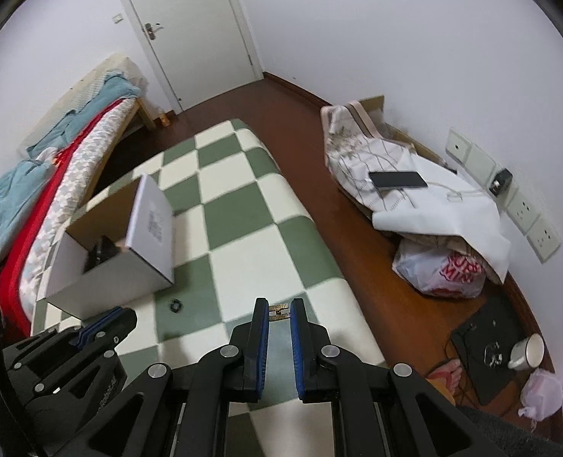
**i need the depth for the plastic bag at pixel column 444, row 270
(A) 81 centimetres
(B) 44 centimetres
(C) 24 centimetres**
(B)

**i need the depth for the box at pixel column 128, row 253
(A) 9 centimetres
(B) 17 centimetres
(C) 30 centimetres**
(B)

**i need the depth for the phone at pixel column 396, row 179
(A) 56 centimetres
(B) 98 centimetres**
(A)

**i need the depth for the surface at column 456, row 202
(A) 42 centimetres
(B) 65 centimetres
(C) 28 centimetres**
(A)

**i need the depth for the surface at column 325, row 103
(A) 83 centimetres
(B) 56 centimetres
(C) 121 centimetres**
(C)

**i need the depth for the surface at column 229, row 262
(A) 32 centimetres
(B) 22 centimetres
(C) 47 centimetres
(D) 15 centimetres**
(B)

